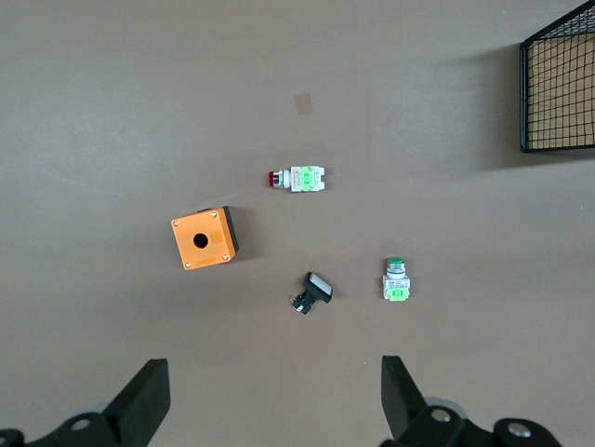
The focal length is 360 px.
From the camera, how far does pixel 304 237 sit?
57.5 centimetres

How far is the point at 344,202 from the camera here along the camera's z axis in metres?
0.562

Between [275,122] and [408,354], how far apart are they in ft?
1.426

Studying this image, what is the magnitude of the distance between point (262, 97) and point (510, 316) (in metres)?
0.527

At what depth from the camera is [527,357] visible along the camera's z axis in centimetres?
59.4

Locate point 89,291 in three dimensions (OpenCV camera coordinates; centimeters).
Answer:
(-35.6, 10.7, 60.4)

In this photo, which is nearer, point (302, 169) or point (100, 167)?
point (302, 169)

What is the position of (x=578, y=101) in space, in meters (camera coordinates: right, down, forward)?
(0.402, -0.181, 0.516)

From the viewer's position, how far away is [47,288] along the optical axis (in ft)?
1.989

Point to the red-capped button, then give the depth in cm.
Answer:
[297,178], 53.3 cm

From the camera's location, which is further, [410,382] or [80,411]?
[80,411]

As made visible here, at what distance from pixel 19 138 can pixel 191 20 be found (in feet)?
1.080

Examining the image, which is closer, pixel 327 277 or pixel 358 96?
pixel 358 96

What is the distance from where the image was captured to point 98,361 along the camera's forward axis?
62.7 cm

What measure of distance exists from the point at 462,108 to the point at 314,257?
1.038ft

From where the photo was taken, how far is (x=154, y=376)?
13.6 centimetres

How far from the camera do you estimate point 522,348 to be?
1.943ft

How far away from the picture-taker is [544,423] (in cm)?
61.4
